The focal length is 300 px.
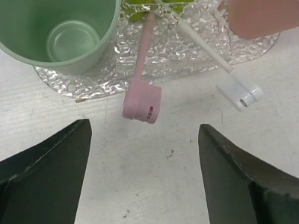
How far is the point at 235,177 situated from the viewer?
83 millimetres

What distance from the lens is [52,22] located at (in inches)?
11.48

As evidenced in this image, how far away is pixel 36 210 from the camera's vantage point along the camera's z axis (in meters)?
0.088

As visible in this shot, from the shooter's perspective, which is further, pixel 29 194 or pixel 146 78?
pixel 146 78

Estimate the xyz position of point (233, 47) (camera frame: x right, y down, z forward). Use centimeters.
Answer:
(9.8, -7.5, 33.5)

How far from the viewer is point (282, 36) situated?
347 mm

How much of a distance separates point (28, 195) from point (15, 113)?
0.247m

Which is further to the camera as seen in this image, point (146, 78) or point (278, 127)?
point (278, 127)

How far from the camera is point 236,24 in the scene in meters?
0.314

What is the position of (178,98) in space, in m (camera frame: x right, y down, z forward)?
(0.033, -0.015, 0.329)

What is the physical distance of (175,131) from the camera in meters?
0.328

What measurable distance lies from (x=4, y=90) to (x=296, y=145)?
0.334m

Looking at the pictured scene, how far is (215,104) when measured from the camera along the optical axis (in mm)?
334

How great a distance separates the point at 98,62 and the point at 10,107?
0.102m

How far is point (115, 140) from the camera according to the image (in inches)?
12.55

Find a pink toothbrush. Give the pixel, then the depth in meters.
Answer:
(140,101), 0.174 meters

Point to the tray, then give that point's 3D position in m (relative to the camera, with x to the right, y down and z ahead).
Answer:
(103, 73), at (-0.049, -0.042, 0.315)

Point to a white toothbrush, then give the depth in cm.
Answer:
(214, 59), 22.5 cm

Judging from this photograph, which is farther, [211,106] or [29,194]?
[211,106]

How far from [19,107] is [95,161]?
97 mm

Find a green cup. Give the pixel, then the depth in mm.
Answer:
(50, 2), 257 mm
